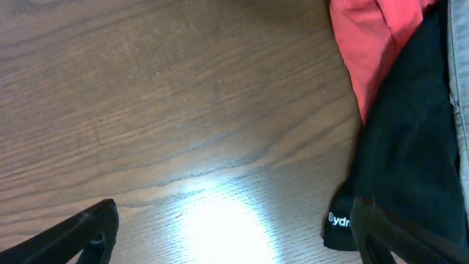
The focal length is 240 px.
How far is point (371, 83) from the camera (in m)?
0.231
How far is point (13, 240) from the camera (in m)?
0.280
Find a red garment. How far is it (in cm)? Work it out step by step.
Location: (375, 24)
Opposite edges: (331, 20), (395, 58)
Apparent span = sqrt((395 - 331)^2 + (58 - 20)^2) = 74 px
True span: about 7.3 cm
Distance = focal length * true span / apparent span = 240 * 7.3 / 74 = 23.7 cm
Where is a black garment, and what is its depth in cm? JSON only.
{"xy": [403, 176], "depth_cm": 23.4}
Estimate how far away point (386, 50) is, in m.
0.225
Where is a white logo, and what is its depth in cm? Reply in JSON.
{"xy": [342, 221], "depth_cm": 25.0}
